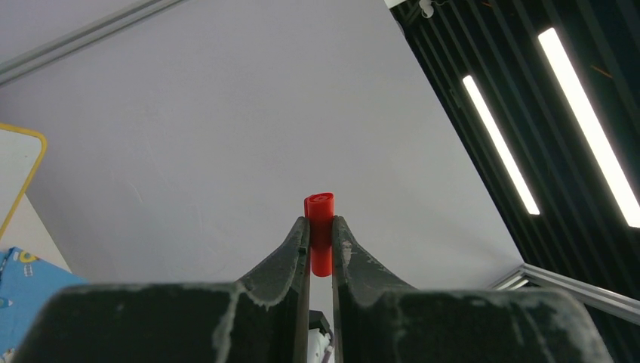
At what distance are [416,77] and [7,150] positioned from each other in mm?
793

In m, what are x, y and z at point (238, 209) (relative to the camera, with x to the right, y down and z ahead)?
(-0.210, 0.063, 0.786)

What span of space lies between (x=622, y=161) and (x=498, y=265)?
138.3 centimetres

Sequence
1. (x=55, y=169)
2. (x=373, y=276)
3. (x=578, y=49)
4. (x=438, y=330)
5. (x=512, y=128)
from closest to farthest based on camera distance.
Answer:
(x=438, y=330) → (x=373, y=276) → (x=55, y=169) → (x=578, y=49) → (x=512, y=128)

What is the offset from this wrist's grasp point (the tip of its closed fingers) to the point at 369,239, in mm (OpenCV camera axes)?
(113, 123, 670)

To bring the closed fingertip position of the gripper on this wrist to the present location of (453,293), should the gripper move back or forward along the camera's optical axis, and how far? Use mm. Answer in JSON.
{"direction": "back", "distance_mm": 116}

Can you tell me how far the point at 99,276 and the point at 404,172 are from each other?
77.2 cm

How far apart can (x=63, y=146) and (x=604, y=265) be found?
9.391 ft

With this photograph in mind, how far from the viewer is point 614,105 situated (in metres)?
1.61

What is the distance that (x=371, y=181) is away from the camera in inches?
32.33

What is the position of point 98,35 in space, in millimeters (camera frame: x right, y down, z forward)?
(-520, -338, 740)

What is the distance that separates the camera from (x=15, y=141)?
1.188 ft

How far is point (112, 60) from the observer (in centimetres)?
75.7

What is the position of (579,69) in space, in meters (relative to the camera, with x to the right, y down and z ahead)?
(1.278, -0.571, 1.623)

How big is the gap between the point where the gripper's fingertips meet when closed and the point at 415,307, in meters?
0.12

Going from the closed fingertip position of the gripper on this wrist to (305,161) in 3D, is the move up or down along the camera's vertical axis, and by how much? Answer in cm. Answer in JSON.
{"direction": "up", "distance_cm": 7.1}

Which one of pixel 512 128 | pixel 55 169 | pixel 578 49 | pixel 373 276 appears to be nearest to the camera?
pixel 373 276

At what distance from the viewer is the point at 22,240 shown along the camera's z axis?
599mm

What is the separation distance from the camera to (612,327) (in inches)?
80.68

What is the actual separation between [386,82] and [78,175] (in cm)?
76.8

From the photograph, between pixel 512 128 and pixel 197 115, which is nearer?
pixel 197 115

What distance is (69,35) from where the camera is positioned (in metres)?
0.72

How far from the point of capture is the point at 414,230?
83.2 cm

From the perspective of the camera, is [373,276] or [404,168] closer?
[373,276]

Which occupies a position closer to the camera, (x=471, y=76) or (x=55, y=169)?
(x=55, y=169)

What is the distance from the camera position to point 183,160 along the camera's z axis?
0.77 m

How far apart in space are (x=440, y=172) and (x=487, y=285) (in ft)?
1.06
